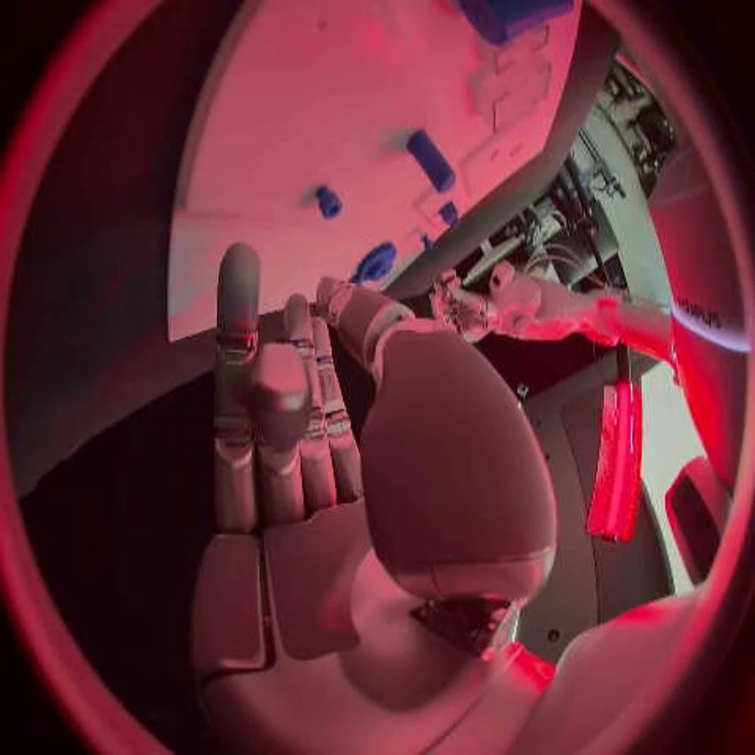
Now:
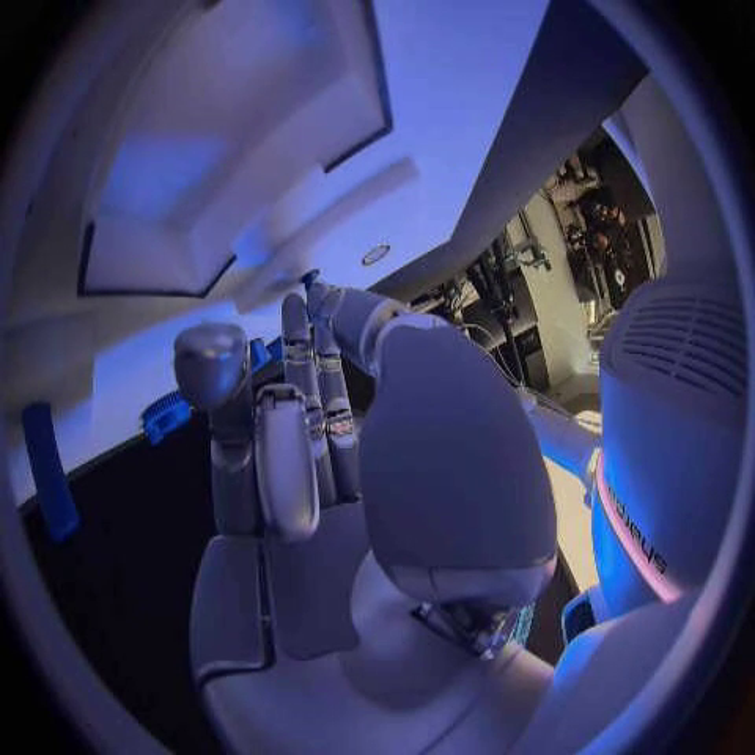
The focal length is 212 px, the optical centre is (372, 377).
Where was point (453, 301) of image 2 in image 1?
[534, 236]
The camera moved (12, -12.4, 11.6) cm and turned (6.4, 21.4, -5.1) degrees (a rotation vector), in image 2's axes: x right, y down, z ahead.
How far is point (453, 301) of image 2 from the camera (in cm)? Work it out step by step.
Match in image 1: (534, 236)
Lens distortion: too large to triangulate
Depth by eye ≈ 130.6 cm
